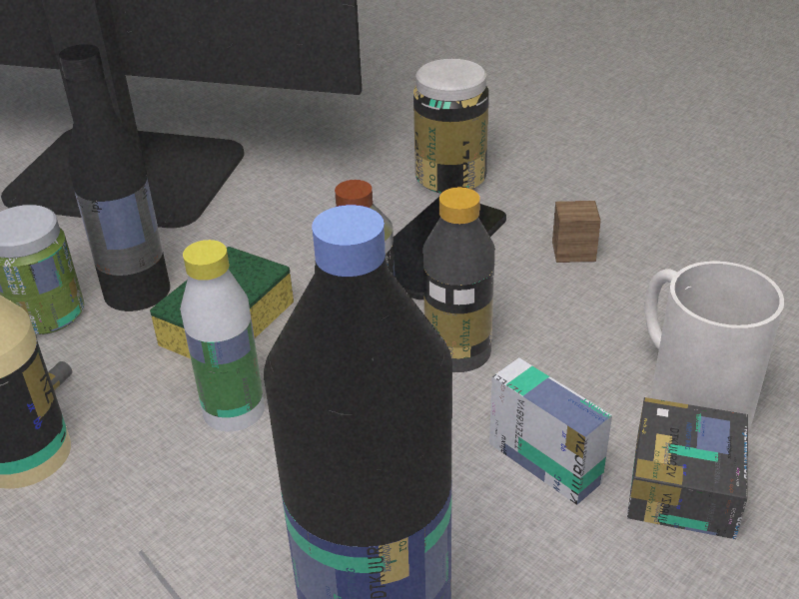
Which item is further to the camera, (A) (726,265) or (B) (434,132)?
(B) (434,132)

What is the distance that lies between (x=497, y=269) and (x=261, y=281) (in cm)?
22.1

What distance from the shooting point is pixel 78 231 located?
975mm

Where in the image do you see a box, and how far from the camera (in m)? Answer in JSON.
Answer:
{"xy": [549, 429], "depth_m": 0.666}

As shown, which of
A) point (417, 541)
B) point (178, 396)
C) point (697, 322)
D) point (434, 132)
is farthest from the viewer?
point (434, 132)

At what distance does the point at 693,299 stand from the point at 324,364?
15.89 inches

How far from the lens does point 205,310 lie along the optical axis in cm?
68.1

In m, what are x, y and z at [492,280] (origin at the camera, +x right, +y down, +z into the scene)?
(0.072, -0.015, 0.759)

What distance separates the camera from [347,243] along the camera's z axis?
0.40 metres

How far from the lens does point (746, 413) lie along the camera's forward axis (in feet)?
2.35

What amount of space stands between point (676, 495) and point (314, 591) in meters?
0.27

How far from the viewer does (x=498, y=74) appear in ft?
4.03

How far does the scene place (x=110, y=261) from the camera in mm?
837

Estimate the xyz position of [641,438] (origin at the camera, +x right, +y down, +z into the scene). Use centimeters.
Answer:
(16.6, 9.6, 67.3)

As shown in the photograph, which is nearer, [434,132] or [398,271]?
[398,271]

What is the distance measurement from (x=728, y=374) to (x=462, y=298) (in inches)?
7.86

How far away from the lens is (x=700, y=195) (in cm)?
99.4

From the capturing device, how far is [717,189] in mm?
1002

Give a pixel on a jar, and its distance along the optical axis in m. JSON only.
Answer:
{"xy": [450, 125], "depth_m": 0.954}
